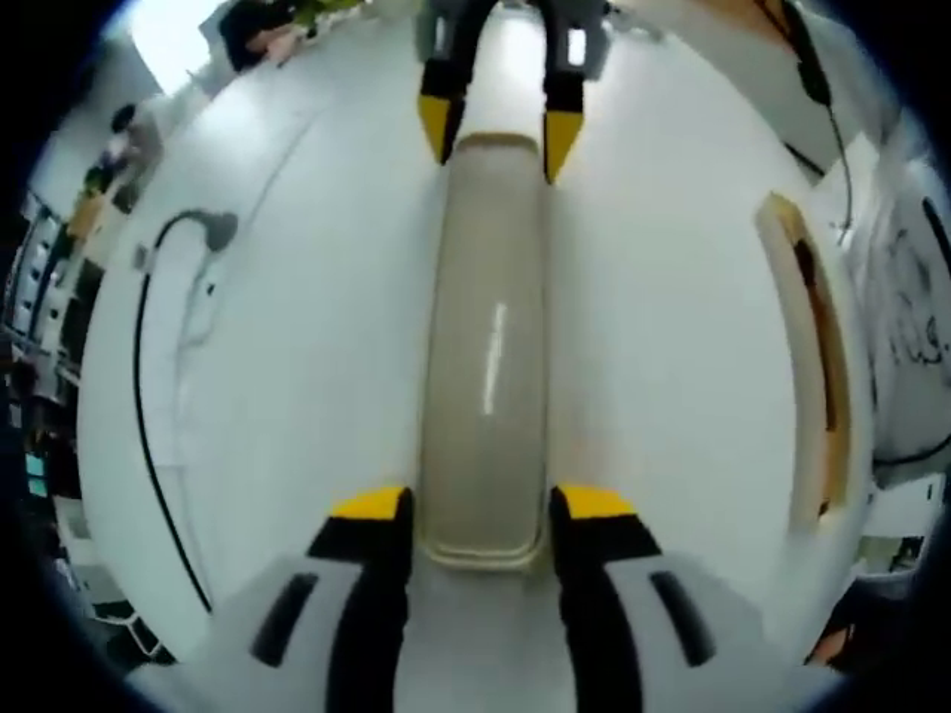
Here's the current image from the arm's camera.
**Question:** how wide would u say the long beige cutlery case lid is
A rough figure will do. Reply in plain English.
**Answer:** I'd say 2 inches.

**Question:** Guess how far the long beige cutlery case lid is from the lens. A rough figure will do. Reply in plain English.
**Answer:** It's 5 inches away.

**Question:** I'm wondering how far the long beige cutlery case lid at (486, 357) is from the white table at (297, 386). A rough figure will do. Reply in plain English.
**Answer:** I'd say 4 inches.

